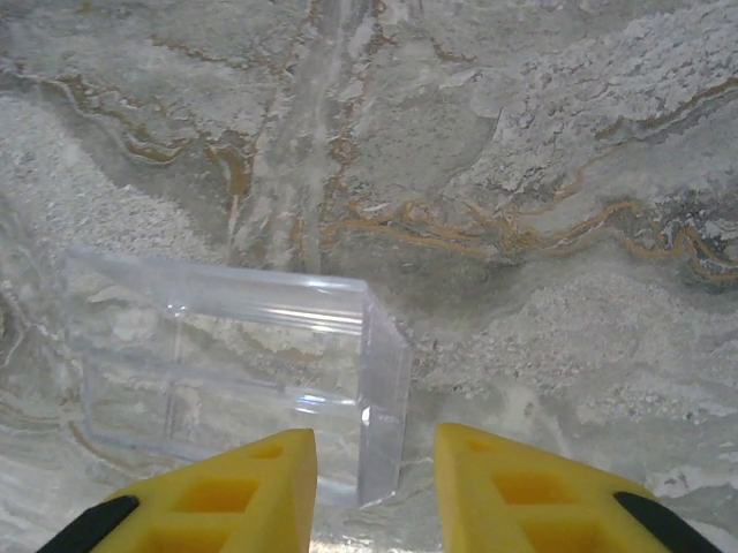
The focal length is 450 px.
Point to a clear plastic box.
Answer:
[220, 369]

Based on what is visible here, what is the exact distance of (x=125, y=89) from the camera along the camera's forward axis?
21.4cm

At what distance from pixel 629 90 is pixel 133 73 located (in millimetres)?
214

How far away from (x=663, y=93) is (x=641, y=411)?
0.11 meters

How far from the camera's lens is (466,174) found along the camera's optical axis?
170 mm

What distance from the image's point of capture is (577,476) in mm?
67

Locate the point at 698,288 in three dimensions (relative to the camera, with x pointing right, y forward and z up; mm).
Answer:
(109, 149, -4)

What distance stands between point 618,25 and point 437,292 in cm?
11.4

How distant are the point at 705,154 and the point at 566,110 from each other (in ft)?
0.15

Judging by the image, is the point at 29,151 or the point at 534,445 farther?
the point at 29,151

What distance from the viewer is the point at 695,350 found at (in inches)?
5.83

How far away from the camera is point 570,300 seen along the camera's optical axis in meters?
0.16

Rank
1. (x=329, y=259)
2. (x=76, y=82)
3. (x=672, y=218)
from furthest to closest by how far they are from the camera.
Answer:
(x=76, y=82) > (x=329, y=259) > (x=672, y=218)

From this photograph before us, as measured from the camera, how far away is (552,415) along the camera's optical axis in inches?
6.25

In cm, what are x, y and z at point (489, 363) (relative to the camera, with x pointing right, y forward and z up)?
(4.4, 16.5, -3.2)

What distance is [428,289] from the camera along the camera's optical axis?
0.17 meters

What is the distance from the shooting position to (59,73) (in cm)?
22.6

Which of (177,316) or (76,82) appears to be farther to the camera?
(76,82)
